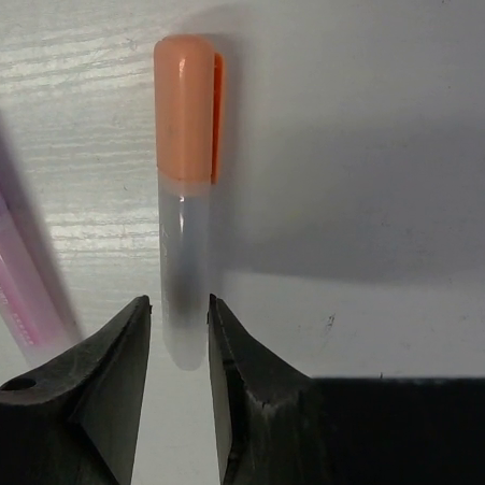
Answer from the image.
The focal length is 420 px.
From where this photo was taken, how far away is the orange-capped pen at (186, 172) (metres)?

About 0.131 meters.

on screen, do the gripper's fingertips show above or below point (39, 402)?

Above.

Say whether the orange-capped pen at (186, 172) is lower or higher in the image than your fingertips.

Higher.

